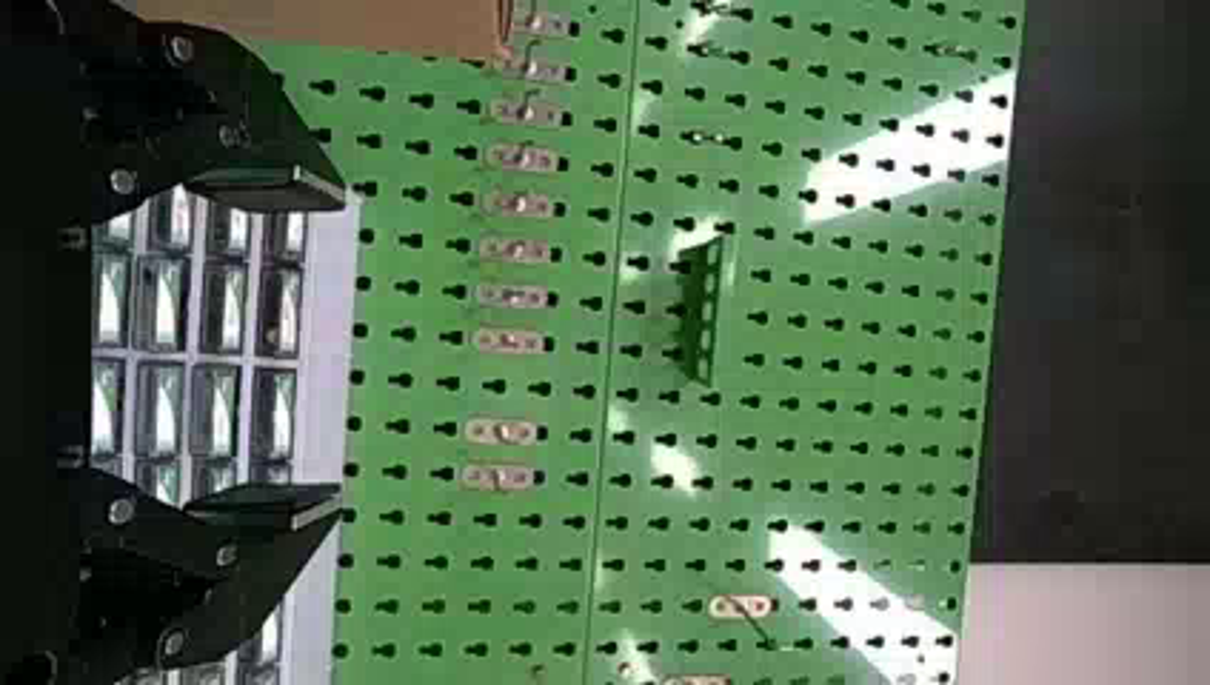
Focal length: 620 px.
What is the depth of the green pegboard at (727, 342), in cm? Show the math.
Actual size: about 85.1 cm
Edge pixels: (355, 342), (988, 342)
Size in pixels = 988 - 355 = 633 px
Distance = focal length * actual size / size in pixels = 620 * 85.1 / 633 = 83.4 cm
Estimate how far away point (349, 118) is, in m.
0.722
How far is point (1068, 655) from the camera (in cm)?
105.9
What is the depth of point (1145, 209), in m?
1.861
